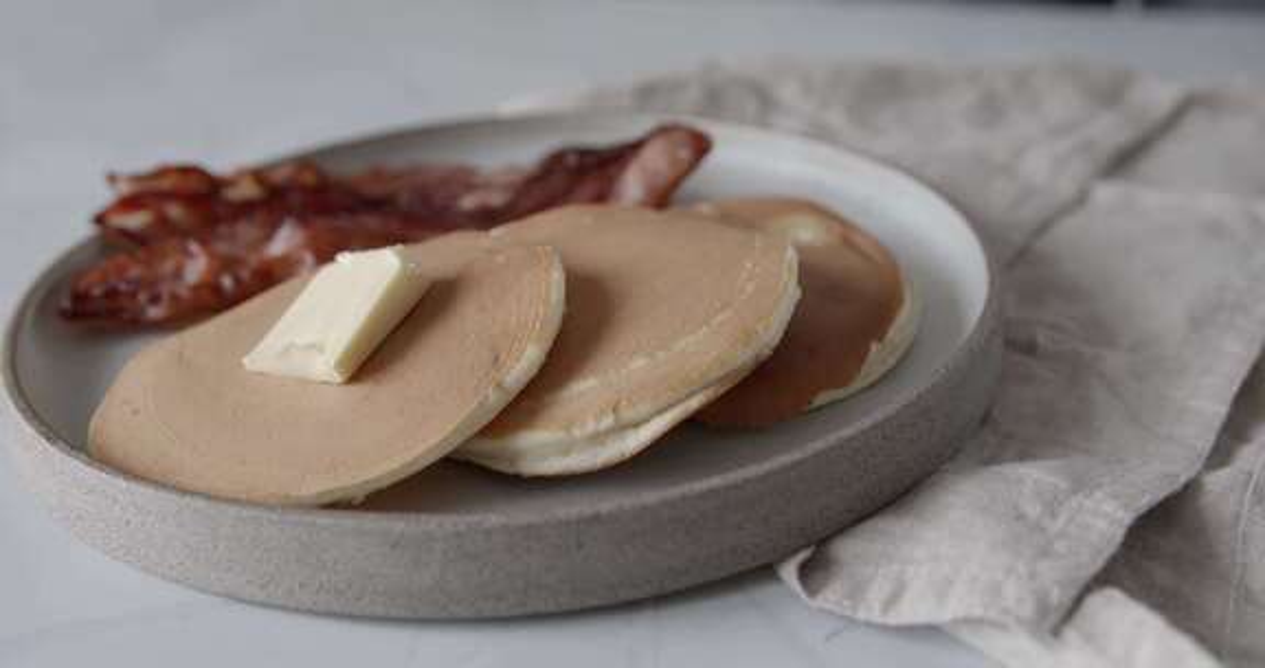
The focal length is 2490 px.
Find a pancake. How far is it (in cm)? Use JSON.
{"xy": [339, 422], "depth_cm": 54.3}
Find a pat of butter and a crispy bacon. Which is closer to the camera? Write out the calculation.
Pat of butter: pixel (339, 317), depth ≈ 55.8 cm
Crispy bacon: pixel (330, 218), depth ≈ 67.8 cm
Depths: 55.8 < 67.8
Answer: pat of butter
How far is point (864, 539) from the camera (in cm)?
54.8
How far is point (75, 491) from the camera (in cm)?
55.4
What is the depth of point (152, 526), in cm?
53.9
